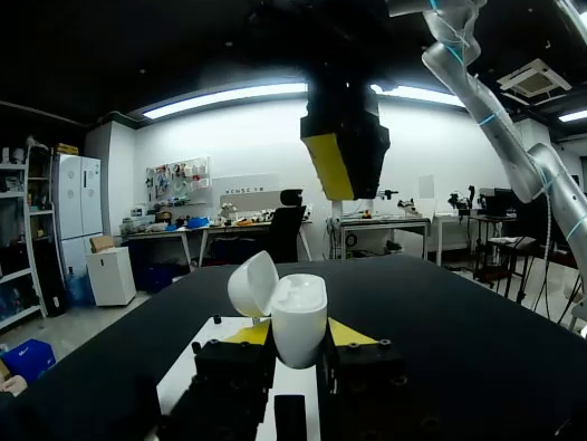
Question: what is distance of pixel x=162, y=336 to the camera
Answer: 0.28 m.

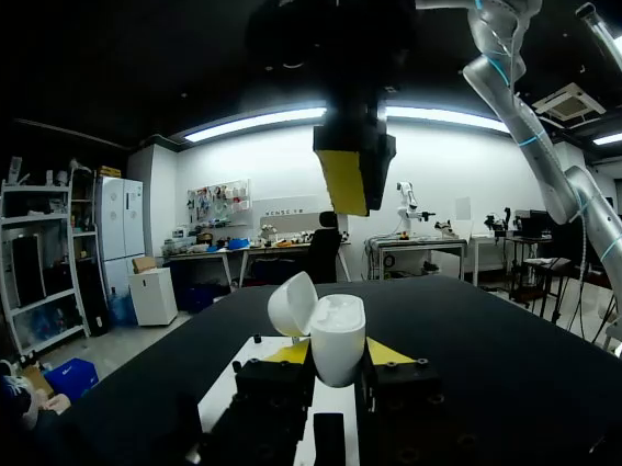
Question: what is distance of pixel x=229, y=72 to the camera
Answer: 2.54 m.

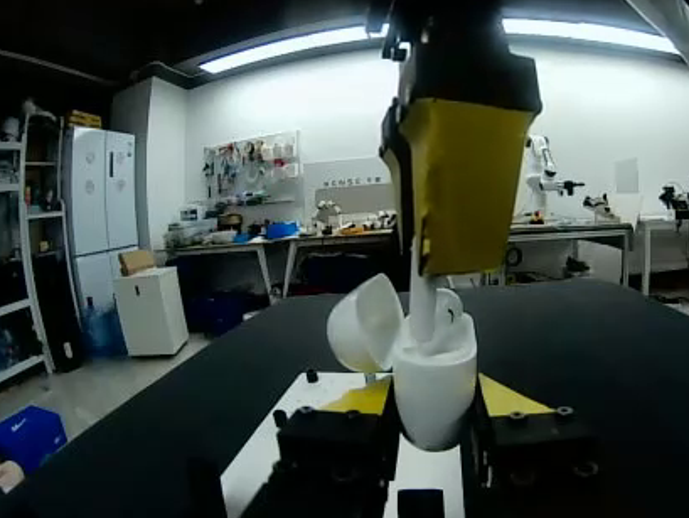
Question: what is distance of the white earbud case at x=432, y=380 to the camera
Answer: 0.09 m.

